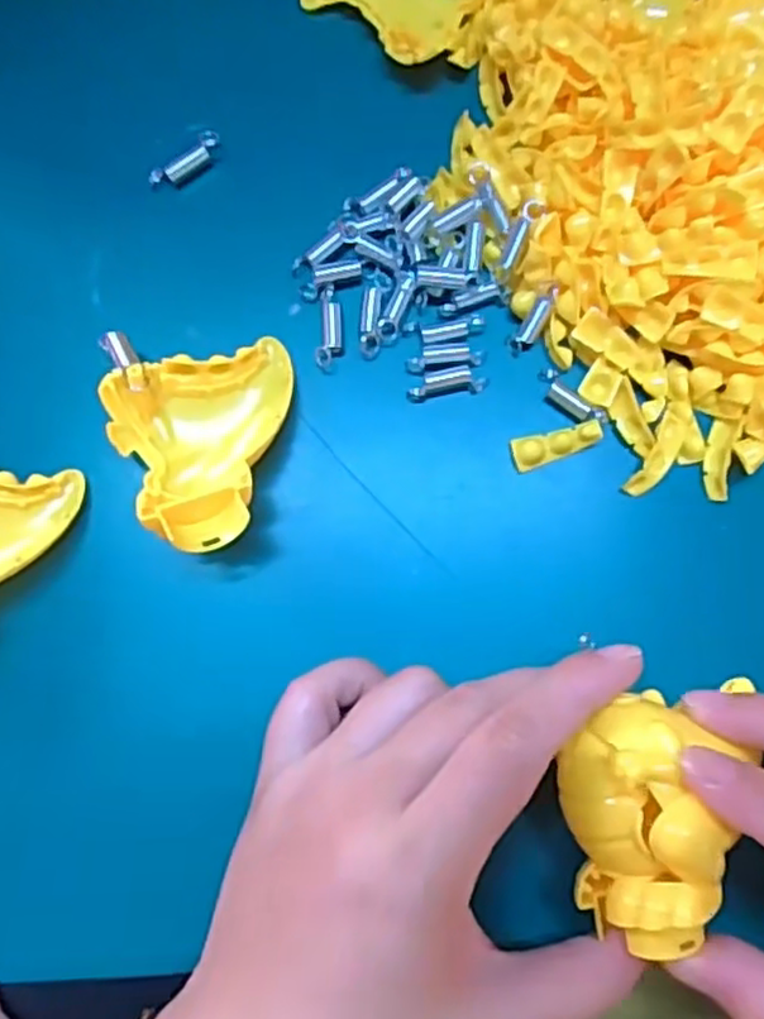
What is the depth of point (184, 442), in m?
0.228
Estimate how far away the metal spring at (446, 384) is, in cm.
27.2
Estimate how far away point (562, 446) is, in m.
0.268
